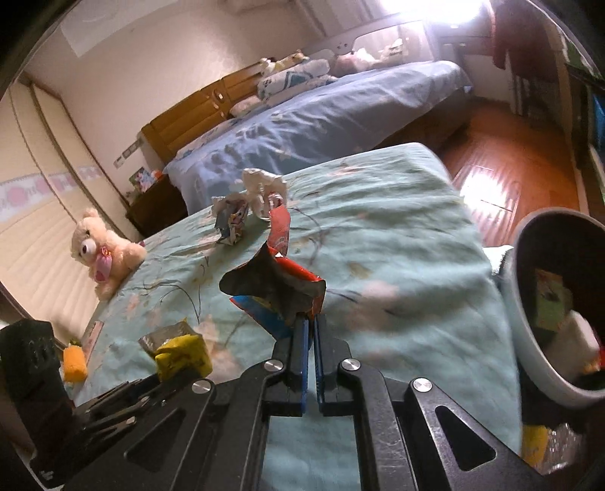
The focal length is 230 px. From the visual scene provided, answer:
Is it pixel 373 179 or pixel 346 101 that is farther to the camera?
pixel 346 101

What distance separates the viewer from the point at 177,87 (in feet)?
5.61

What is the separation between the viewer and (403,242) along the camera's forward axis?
7.39 inches

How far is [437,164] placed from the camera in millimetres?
242

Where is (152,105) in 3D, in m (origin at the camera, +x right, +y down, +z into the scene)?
(-1.635, -1.626, 1.645)

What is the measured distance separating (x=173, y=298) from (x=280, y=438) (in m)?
0.24

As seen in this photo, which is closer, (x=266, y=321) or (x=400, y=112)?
(x=266, y=321)

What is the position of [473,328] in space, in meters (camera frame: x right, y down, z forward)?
(0.105, 0.043, 0.115)

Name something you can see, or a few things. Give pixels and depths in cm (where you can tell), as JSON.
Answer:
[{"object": "crumpled red snack wrapper", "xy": [276, 287], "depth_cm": 12.9}, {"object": "trash bin", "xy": [529, 302]}, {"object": "crumpled printed paper", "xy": [231, 219], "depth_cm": 28.2}, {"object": "plush bear", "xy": [100, 249]}]

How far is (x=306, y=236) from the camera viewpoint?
0.25 metres

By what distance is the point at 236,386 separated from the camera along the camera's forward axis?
0.230 ft

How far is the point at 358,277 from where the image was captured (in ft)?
0.60

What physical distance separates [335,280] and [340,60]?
7.824ft

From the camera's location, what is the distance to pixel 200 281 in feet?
0.93

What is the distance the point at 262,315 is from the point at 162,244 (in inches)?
18.02

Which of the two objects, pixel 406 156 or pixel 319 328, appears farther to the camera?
pixel 406 156

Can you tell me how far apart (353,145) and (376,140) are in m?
0.12

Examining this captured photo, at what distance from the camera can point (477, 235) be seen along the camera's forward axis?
159 millimetres
